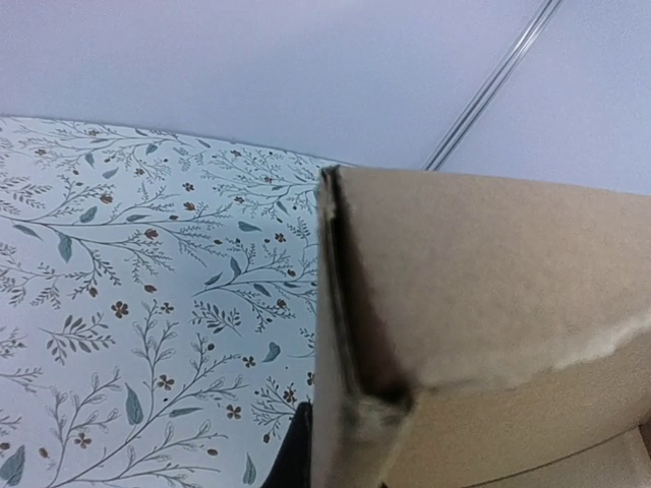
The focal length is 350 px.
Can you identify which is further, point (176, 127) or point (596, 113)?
point (596, 113)

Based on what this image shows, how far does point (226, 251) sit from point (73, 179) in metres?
0.213

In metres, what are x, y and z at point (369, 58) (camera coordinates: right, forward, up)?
(0.088, 0.575, 0.332)

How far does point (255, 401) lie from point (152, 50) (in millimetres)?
464

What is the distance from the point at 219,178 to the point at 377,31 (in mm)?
377

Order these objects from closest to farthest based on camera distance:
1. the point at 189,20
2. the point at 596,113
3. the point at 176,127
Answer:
the point at 189,20 < the point at 176,127 < the point at 596,113

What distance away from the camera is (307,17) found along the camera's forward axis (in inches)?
18.43

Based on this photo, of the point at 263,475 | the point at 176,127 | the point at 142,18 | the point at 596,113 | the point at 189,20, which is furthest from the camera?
the point at 596,113

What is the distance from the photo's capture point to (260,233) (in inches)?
17.69

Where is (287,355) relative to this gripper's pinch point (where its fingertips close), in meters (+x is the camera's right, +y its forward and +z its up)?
(-0.035, 0.242, -0.064)

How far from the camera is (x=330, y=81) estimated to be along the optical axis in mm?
582

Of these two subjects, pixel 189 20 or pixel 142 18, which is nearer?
pixel 142 18

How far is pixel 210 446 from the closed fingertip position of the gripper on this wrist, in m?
0.199

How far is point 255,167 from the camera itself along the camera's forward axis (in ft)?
1.832

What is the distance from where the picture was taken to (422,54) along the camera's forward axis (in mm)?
614

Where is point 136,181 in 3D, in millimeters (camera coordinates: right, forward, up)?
(-236, 396, 73)

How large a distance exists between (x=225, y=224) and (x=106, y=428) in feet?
0.927

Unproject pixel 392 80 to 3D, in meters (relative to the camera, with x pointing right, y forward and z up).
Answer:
(0.141, 0.639, 0.318)

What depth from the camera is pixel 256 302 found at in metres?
0.366

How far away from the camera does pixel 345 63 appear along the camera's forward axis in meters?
0.564

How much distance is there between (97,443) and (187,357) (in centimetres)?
11.3

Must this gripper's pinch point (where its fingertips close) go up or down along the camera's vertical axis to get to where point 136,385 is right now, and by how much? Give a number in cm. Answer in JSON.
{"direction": "down", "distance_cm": 6.6}

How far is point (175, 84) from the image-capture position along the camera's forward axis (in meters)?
0.460

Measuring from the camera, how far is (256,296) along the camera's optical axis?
0.371 meters

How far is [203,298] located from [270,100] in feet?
1.231

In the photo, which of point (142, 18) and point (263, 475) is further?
point (142, 18)

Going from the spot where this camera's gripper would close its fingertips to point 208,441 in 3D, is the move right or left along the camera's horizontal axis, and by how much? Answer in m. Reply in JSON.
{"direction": "left", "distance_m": 0.091}
